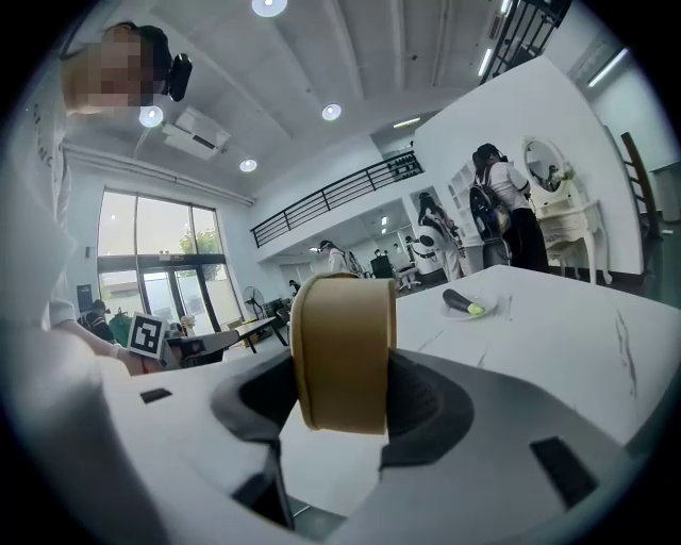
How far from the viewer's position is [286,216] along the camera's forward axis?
495.0 centimetres

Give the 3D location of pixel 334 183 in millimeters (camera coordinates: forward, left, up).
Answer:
(4443, 151, 2565)

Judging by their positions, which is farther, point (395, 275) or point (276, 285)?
point (276, 285)

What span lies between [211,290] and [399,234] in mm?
7976

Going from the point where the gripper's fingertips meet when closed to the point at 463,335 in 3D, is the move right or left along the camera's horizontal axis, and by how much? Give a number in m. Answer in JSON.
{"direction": "right", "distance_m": 0.244}

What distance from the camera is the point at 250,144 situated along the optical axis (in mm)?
3958

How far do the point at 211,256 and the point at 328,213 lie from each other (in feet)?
11.749

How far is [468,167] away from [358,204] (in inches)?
111.96

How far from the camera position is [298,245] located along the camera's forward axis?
205.75 inches

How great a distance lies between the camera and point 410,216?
386.2 centimetres

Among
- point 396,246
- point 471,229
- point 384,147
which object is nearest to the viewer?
point 471,229

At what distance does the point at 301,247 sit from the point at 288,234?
801mm

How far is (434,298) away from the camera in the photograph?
20.46 inches

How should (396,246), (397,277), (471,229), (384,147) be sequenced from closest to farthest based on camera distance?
(471,229) < (397,277) < (384,147) < (396,246)

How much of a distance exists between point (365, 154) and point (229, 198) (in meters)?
4.653

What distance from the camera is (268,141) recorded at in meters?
4.161

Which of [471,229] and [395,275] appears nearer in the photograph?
[471,229]

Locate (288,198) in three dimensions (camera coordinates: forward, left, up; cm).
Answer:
(492.0, 167.4, 235.5)

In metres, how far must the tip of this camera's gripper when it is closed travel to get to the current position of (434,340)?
0.286

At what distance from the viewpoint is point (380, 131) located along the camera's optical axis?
4.248 m

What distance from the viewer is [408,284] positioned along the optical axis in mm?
3410

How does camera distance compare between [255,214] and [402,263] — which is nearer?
[402,263]

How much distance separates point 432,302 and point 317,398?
1.671 ft

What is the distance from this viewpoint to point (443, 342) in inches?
10.48

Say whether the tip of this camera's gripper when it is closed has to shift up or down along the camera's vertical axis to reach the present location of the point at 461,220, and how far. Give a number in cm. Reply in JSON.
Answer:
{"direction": "up", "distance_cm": 102.1}

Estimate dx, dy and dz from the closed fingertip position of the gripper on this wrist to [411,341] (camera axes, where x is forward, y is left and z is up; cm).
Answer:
(22.0, -16.7, -10.7)

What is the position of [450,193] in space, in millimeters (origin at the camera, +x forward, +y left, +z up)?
(2655, -2205, 1529)
